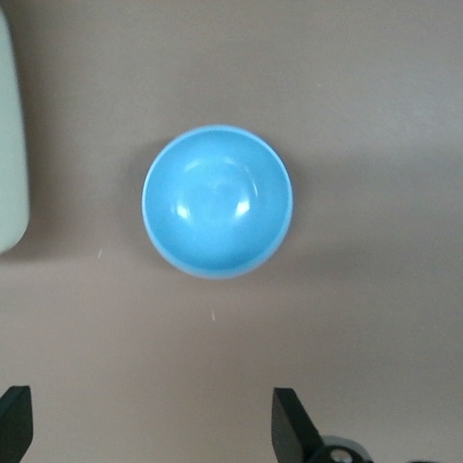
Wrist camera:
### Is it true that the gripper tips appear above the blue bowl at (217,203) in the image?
no

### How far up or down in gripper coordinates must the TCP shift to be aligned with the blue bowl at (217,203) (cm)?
9.5 cm up

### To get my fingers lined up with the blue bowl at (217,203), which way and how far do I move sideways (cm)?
4.9 cm to the right

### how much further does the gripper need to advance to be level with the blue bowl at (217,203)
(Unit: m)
0.246 m

